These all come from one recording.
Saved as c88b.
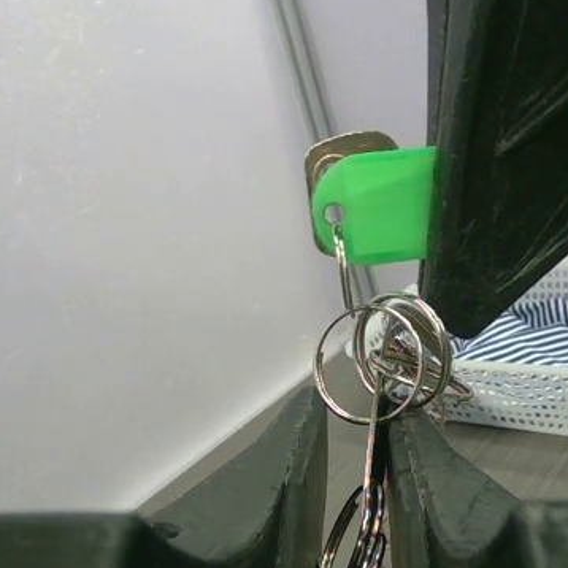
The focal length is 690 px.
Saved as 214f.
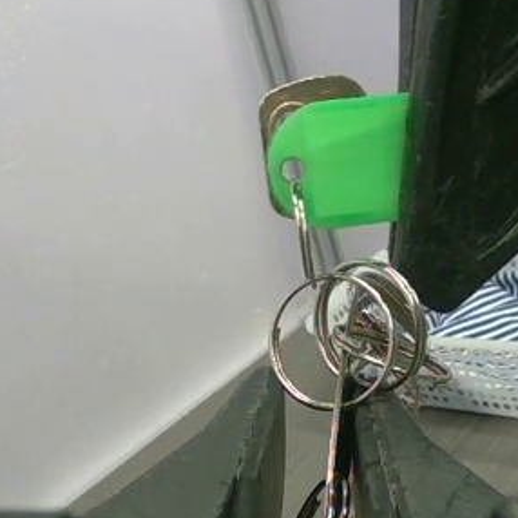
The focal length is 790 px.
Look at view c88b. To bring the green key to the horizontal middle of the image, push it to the left.
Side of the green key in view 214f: right.
